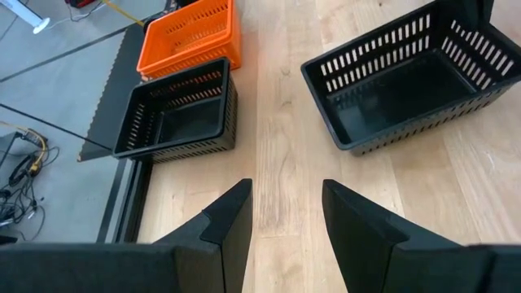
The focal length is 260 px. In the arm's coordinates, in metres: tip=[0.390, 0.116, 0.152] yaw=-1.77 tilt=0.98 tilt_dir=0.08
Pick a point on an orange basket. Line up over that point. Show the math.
Orange basket: pixel (192, 37)
Spot straight below the gripper: (342, 260)
Gap right in the picture ≈ -0.192 m
Gap up in the picture ≈ 0.374 m
Picture right, in the arm's axes = (cos(yaw), sin(yaw)) = (cos(-1.77), sin(-1.77)) = (-0.198, -0.980)
Picture up, in the arm's axes = (-sin(yaw), cos(yaw)) = (0.980, -0.198)
Move = gap right × picture right + gap up × picture up = -0.192 × (-0.198, -0.980) + 0.374 × (0.980, -0.198) = (0.405, 0.114) m
Goal = tip + move = (0.390, 0.116) + (0.405, 0.114) = (0.795, 0.230) m
Length of the move = √(0.405² + 0.114²) = 0.421 m
Lined up already (within 0.02 m)? 0.421 ≥ 0.02, so no
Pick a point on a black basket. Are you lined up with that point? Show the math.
Black basket: pixel (180, 120)
Spot straight below the gripper: (342, 260)
Gap right in the picture ≈ -0.199 m
Gap up in the picture ≈ 0.204 m
Picture right, in the arm's axes = (cos(yaw), sin(yaw)) = (cos(-1.77), sin(-1.77)) = (-0.198, -0.980)
Picture up, in the arm's axes = (-sin(yaw), cos(yaw)) = (0.980, -0.198)
Move = gap right × picture right + gap up × picture up = -0.199 × (-0.198, -0.980) + 0.204 × (0.980, -0.198) = (0.239, 0.155) m
Goal = tip + move = (0.390, 0.116) + (0.239, 0.155) = (0.629, 0.271) m
Length of the move = √(0.239² + 0.155²) = 0.285 m
Lined up (within 0.02 m)? 0.285 ≥ 0.02, so no
